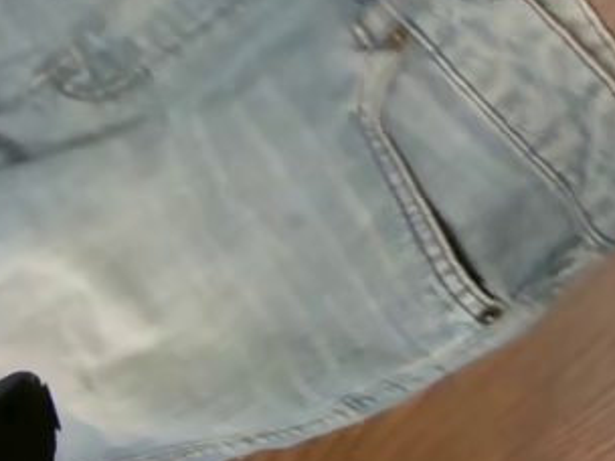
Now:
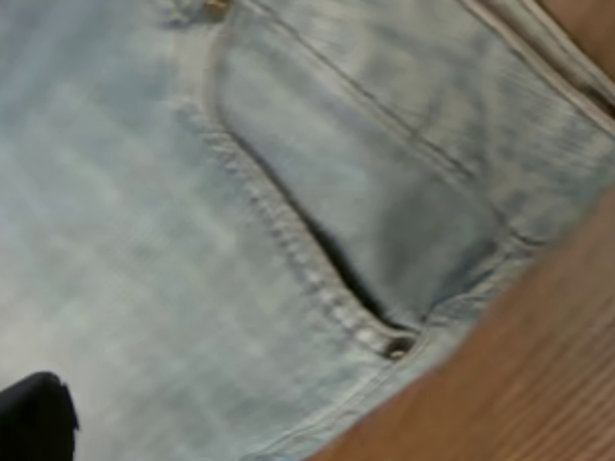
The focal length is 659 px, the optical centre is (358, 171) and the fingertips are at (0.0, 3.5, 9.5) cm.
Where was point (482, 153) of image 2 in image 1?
[582, 168]
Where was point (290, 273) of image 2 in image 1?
[414, 247]
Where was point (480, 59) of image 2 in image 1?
[591, 100]
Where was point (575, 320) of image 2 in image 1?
out of view
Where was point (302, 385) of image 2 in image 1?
[406, 337]
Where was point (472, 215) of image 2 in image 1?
[564, 216]
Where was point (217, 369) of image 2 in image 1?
[336, 319]
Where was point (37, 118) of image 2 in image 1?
[237, 104]
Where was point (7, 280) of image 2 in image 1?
[180, 227]
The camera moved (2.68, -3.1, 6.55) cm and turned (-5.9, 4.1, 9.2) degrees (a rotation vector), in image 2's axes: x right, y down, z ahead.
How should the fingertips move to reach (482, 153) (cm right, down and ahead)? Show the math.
Same point in image 1: (582, 168)
Lens distortion: small
Without the rotation = (582, 168) rotated by (5.9, -4.1, -9.2) degrees = (524, 69)
Parallax in y = 69 − 153 = -84 px
Pixels from centre = 69 − 171 = -102 px
Depth = (focal length × move down − pixels from centre × move ahead) ÷ parallax = (659 × (-3.1) − (-102) × 6.55) ÷ (-84) = (-2042.9 − (-668.1)) ÷ (-84) = -1374.8 ÷ (-84) = 16.4 cm
Right of the camera = (x − centre x) × depth ÷ focal length = (482 − 358) × 16.4 ÷ 659 = 3.1 cm
Down from the camera = (y − centre y) × depth ÷ focal length = (153 − 171) × 16.4 ÷ 659 = -0.4 cm
Offset = (right, down, depth) − fingertips = (3.1, -0.4, 16.4) − (0.0, 3.5, 9.5) = (3.1, -3.9, 6.9) cm
Would the fingertips close on that exact spot? no
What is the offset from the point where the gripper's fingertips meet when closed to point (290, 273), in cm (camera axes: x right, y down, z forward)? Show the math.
Same point in image 1: (414, 247)
Lens distortion: small
Without the rotation = (414, 247) rotated by (5.9, -4.1, -9.2) degrees = (373, 173)
Parallax in y = 173 − 273 = -100 px
Pixels from centre = 173 − 171 = 2 px
Depth = (focal length × move down − pixels from centre × move ahead) ÷ parallax = (659 × (-3.1) − 2 × 6.55) ÷ (-100) = (-2042.9 − 13.1) ÷ (-100) = -2056 ÷ (-100) = 20.6 cm
Right of the camera = (x − centre x) × depth ÷ focal length = (290 − 358) × 20.6 ÷ 659 = -2.1 cm
Down from the camera = (y − centre y) × depth ÷ focal length = (273 − 171) × 20.6 ÷ 659 = 3.2 cm
Offset = (right, down, depth) − fingertips = (-2.1, 3.2, 20.6) − (0.0, 3.5, 9.5) = (-2.1, -0.3, 11.1) cm
Would the fingertips close on that exact spot? no
